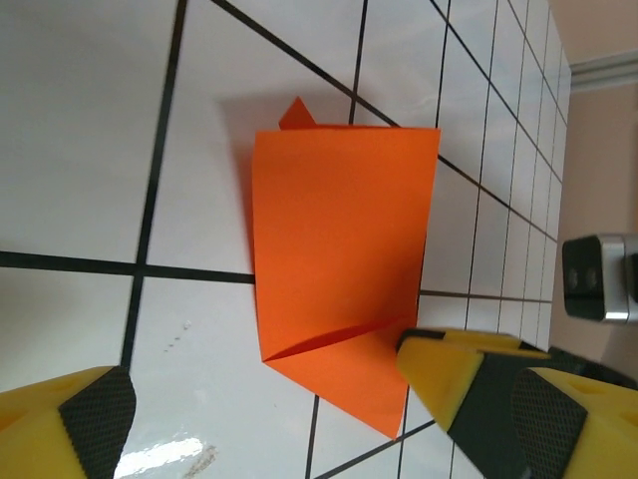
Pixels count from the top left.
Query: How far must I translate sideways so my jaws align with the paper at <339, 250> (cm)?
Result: right by 0.8
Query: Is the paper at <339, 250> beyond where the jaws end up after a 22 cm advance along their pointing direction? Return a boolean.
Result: false
